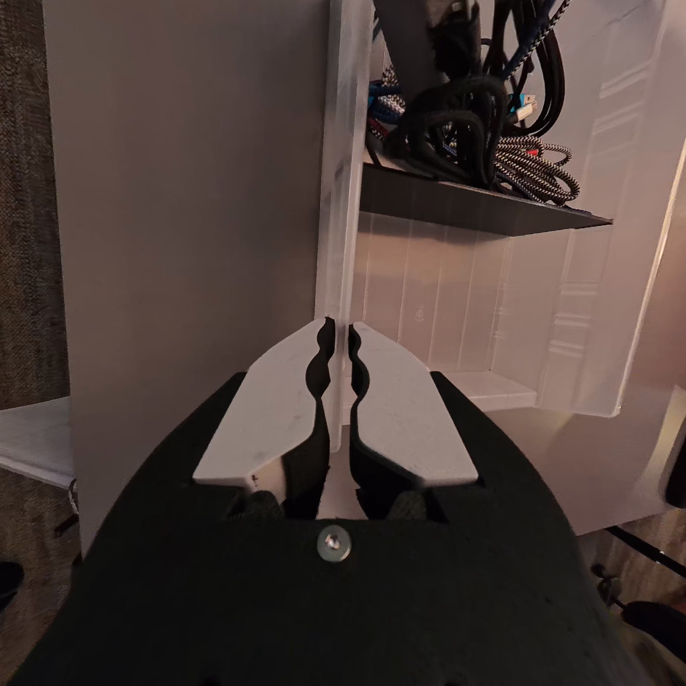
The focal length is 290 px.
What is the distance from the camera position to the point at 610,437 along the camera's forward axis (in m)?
0.388

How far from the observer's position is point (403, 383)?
0.294 ft

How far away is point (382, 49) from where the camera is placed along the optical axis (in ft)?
0.645

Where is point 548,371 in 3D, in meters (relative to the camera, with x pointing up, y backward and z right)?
(-0.024, -0.243, 0.173)

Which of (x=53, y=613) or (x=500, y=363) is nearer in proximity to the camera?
(x=500, y=363)

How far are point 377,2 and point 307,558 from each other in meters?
0.170

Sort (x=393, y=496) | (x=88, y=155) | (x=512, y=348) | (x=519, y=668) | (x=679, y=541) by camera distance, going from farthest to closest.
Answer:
1. (x=679, y=541)
2. (x=512, y=348)
3. (x=88, y=155)
4. (x=393, y=496)
5. (x=519, y=668)

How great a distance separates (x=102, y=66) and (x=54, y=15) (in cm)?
2.6

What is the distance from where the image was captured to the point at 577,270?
0.739 ft

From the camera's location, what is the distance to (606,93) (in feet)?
0.675

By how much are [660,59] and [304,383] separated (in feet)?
0.982

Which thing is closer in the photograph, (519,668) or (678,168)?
(519,668)

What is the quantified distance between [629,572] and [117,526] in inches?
125.81

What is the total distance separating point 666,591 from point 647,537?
773mm

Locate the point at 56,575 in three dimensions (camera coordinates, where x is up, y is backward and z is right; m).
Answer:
(-0.706, -0.874, -0.870)

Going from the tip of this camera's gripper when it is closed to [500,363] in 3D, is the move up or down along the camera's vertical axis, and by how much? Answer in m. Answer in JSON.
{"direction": "down", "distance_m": 0.029}

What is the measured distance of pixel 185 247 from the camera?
0.188 meters

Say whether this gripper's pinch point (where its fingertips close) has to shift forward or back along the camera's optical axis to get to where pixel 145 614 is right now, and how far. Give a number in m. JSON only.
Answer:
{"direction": "back", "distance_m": 0.102}

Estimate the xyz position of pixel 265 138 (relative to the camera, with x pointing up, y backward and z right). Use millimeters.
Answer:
(135, -190, -51)

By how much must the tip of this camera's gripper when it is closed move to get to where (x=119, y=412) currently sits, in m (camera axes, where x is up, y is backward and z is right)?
(-0.056, -0.050, -0.150)

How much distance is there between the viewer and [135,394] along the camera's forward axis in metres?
0.195

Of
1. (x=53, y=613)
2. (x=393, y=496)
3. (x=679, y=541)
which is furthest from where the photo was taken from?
(x=679, y=541)

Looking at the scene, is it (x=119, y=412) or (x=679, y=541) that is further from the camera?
(x=679, y=541)

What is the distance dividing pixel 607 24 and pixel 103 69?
12.68 inches

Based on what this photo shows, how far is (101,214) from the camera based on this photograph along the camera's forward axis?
0.559ft

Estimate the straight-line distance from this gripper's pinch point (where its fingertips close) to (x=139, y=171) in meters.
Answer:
0.156

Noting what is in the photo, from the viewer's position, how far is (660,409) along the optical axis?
0.414m
